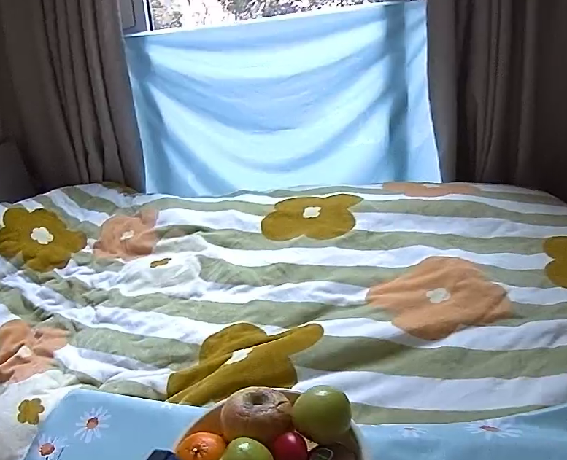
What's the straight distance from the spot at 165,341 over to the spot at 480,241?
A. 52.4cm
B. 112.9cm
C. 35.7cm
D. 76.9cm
D
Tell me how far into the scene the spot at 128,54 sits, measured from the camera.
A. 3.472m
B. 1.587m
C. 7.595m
B
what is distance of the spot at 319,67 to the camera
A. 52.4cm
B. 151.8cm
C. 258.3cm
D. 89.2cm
B
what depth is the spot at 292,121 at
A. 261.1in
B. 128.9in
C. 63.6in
C
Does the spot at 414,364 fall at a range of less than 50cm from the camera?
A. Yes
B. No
B
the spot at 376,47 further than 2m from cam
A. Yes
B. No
B
